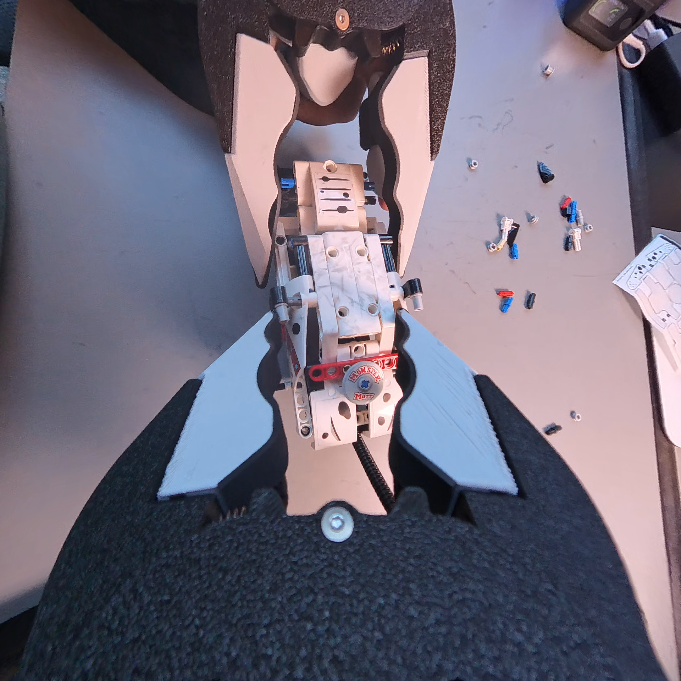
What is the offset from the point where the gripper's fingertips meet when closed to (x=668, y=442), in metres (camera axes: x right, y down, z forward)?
(0.360, 0.126, 0.161)

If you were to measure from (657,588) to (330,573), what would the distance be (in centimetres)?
45.7

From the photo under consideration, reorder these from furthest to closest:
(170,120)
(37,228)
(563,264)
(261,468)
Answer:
1. (563,264)
2. (170,120)
3. (37,228)
4. (261,468)

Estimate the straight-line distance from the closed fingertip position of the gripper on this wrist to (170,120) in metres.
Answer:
0.205

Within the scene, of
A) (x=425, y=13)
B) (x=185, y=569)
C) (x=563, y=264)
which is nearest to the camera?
(x=185, y=569)

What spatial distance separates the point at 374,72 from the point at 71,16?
0.233m

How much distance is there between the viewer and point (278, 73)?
11.9 cm

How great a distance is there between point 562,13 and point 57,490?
0.660m

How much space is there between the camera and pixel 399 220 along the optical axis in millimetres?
161

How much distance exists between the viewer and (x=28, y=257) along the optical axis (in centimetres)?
18.3

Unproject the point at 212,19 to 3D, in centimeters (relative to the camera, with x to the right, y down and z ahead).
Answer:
(-4.8, -12.1, 10.7)

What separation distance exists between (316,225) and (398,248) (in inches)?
1.96

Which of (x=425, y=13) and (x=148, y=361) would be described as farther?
(x=148, y=361)

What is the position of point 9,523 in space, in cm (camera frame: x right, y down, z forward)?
(-19.5, 10.8, 16.9)

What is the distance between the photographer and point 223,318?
0.210m

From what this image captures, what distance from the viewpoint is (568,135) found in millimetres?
318

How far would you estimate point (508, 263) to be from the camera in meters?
0.281

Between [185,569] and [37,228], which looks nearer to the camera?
[185,569]

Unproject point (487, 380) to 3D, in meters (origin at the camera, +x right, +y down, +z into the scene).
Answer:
(0.047, 0.013, 0.091)

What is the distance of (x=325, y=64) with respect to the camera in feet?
0.459

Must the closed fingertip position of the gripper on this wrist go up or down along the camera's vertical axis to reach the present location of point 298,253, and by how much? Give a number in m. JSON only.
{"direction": "up", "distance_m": 0.031}

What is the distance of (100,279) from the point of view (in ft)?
0.631

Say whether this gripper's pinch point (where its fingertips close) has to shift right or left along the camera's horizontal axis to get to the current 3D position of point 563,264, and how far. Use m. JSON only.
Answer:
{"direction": "right", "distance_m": 0.233}

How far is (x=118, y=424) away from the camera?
7.38 inches

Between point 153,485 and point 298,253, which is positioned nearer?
point 153,485

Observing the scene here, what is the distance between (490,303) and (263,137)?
0.235 m

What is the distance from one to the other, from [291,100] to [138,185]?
146 millimetres
